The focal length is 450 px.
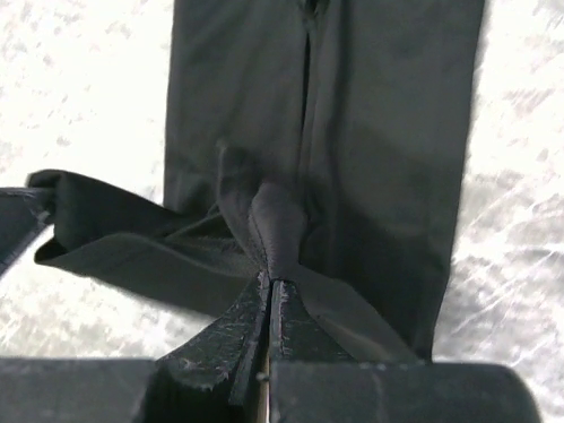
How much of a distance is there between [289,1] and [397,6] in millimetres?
70

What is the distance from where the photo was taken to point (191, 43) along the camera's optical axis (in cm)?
33.0

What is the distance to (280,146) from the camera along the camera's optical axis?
0.994ft

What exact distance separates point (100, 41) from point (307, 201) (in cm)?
22.3

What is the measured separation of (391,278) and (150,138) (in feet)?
0.690

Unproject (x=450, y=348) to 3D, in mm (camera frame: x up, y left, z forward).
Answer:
(-84, -103, 267)

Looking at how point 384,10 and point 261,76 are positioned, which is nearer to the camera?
point 384,10

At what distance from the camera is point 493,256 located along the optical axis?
10.04 inches

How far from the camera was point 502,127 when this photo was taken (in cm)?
25.0

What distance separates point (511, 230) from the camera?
25.1 cm

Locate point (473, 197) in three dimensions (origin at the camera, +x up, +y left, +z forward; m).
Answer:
(0.008, -0.112, 0.258)

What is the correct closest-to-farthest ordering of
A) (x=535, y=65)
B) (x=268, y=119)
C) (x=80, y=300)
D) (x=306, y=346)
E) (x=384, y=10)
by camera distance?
(x=306, y=346)
(x=535, y=65)
(x=384, y=10)
(x=268, y=119)
(x=80, y=300)

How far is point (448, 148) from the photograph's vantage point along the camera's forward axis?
26.2cm

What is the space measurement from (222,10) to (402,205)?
7.32 inches

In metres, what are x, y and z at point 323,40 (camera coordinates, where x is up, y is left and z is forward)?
(0.109, -0.027, 0.287)

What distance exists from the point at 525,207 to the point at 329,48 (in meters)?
0.152

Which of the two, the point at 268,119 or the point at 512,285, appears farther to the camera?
the point at 268,119

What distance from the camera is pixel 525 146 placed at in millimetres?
246

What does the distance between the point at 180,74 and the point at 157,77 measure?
0.071 ft

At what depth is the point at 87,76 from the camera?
0.372 meters

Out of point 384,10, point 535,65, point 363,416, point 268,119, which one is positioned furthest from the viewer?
point 268,119

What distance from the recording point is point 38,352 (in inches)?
16.39

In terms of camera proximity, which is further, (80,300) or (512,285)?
(80,300)
